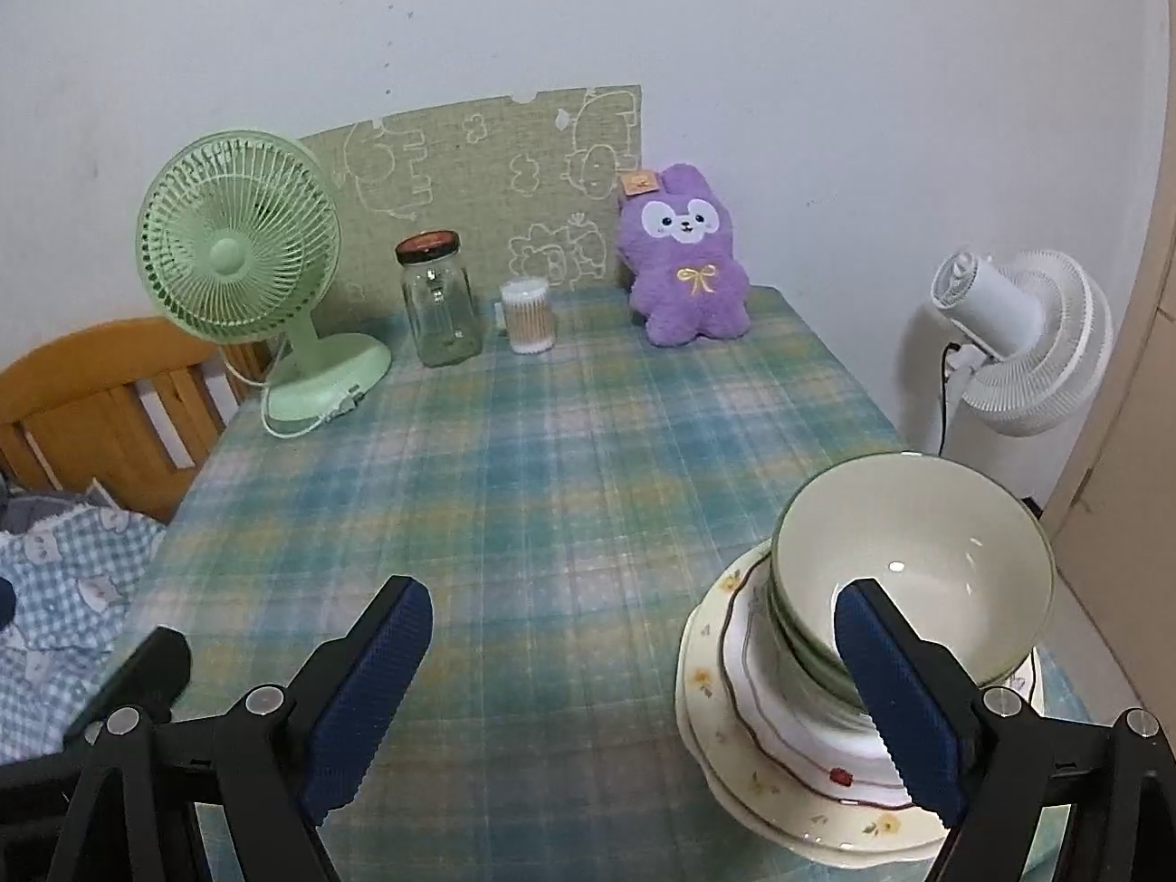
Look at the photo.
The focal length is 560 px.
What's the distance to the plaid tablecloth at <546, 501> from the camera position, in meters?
Depth: 0.426 meters.
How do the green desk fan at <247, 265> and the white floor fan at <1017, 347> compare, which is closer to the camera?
The green desk fan, I think.
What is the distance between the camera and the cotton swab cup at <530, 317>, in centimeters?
Its depth is about 58.6 centimeters.
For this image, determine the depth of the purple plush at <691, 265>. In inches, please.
The camera is 23.0 inches from the purple plush at <691, 265>.
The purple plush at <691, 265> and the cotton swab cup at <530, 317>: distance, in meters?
Around 0.183 meters, point to point.
